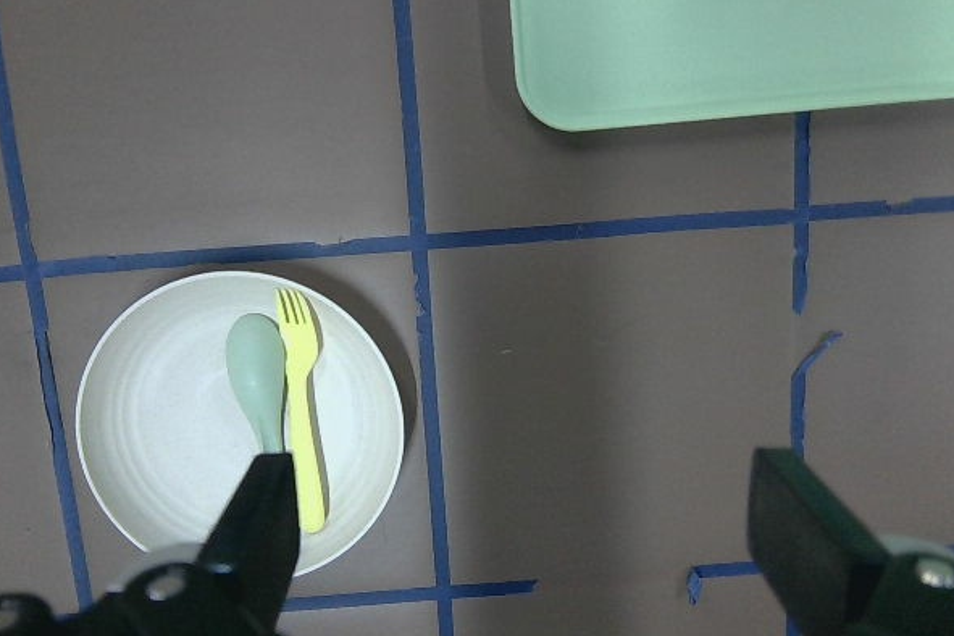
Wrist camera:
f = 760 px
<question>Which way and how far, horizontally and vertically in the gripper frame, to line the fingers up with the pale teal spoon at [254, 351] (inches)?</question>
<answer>Shift 5.8 inches to the left and 2.4 inches down.</answer>
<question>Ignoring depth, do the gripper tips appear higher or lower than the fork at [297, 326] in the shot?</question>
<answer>In the shot, the gripper tips appear lower than the fork at [297, 326].</answer>
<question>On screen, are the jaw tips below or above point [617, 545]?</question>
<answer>In the image, the jaw tips are above point [617, 545].</answer>
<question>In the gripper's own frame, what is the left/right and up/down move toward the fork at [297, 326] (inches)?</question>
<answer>The in-plane displacement from the gripper axis to the fork at [297, 326] amounts to 4.8 inches to the left and 1.9 inches down.</answer>
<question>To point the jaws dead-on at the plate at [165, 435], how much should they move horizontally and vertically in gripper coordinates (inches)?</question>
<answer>The alignment correction needed for the plate at [165, 435] in the tool frame is 8.3 inches to the left and 4.7 inches down.</answer>
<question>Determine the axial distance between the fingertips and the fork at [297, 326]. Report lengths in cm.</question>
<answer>Around 29.7 centimeters to go.</answer>
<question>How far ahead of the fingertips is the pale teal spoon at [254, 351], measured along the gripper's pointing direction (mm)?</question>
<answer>About 293 millimeters.</answer>
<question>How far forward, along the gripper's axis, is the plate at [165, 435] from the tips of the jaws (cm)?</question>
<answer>About 30.0 centimeters.</answer>
